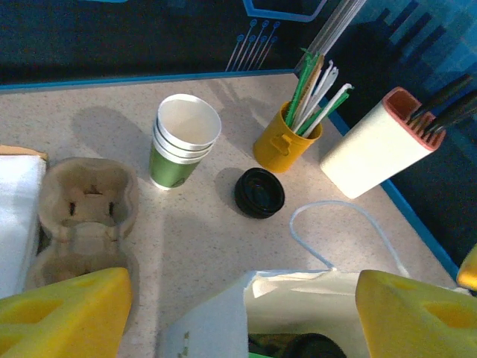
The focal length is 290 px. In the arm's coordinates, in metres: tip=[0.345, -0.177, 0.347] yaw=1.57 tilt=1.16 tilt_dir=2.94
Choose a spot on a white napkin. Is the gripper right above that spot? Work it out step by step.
White napkin: at (22, 171)
Going straight down, the gripper lands: below the image
Offset right in the image ≈ -0.174 m
Offset up in the image ≈ 0.192 m
Image right, in the arm's axes = (cos(yaw), sin(yaw)) = (cos(1.57), sin(1.57)) = (0.001, 1.000)
Image up, in the arm's axes = (-sin(yaw), cos(yaw)) = (-1.000, 0.001)
Move = offset right * image right + offset up * image up = -0.174 * (0.001, 1.000) + 0.192 * (-1.000, 0.001) = (-0.192, -0.174) m
New position = tip + move = (0.345, -0.177) + (-0.192, -0.174) = (0.153, -0.351) m
Distance to move = sqrt((-0.192)^2 + (-0.174)^2) = 0.259 m
Lined up (within 0.02 m)? 0.259 >= 0.02, so no
